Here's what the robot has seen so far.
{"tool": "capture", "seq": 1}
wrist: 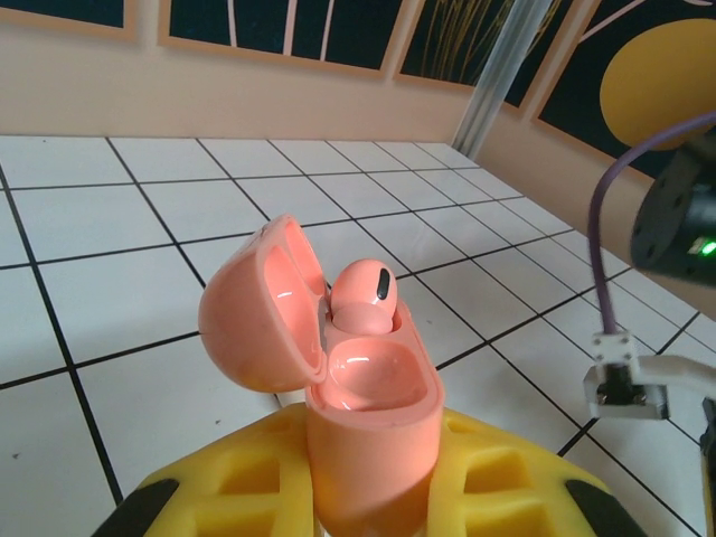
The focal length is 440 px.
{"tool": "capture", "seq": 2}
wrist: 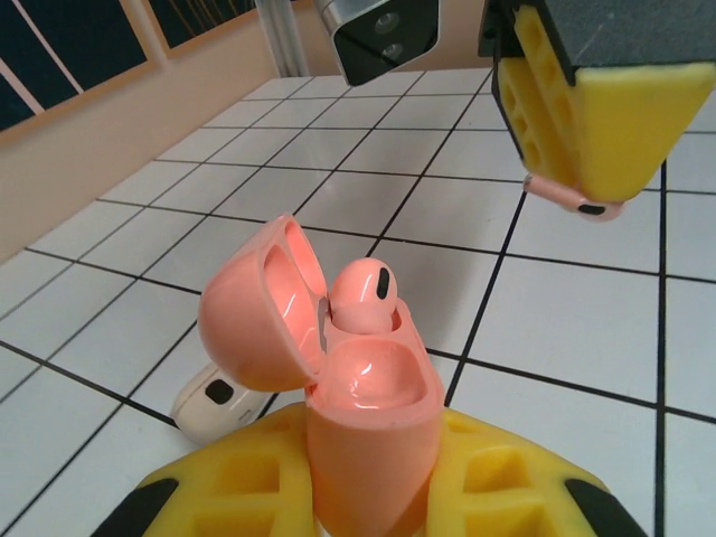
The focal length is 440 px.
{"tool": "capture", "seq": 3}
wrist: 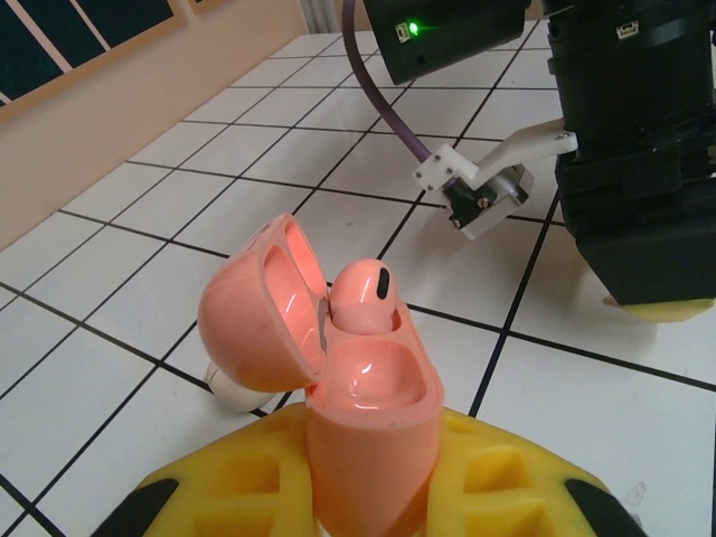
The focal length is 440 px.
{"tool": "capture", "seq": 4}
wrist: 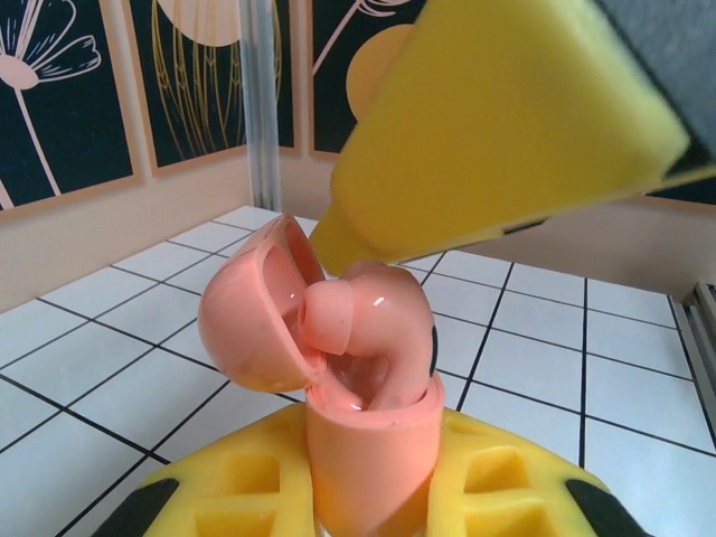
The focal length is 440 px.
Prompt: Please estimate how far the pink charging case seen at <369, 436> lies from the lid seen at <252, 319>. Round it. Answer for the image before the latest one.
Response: Approximately 2 centimetres.

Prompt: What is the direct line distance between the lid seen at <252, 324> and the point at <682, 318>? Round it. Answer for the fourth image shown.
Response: Approximately 63 centimetres.

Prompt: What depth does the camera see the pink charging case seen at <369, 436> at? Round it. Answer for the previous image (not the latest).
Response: Approximately 6 centimetres.

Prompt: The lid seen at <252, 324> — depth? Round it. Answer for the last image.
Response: Approximately 7 centimetres.

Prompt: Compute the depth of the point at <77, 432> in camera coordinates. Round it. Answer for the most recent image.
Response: Approximately 35 centimetres.

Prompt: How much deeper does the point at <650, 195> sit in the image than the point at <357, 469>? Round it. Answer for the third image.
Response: Approximately 12 centimetres.

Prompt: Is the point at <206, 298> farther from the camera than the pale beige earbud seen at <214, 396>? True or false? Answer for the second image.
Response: False.

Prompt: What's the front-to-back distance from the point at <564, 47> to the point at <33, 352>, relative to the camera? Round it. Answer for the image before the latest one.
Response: Approximately 15 centimetres.

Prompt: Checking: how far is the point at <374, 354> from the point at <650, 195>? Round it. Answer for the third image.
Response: Approximately 16 centimetres.

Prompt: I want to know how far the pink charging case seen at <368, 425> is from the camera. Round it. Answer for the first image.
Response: Approximately 6 centimetres.

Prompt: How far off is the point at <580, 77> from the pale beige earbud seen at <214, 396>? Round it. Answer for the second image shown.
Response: Approximately 23 centimetres.

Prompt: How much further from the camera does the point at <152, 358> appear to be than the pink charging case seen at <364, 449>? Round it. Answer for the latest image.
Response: Approximately 37 centimetres.

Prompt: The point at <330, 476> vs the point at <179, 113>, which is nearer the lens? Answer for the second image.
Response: The point at <330, 476>.

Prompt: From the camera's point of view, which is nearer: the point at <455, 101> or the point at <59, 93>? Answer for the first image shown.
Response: The point at <59, 93>.

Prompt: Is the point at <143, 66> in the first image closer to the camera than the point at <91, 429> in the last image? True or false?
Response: False.

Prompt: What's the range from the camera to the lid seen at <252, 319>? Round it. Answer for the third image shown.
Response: Approximately 6 centimetres.

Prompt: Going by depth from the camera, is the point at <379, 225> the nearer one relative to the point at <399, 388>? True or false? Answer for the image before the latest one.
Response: False.

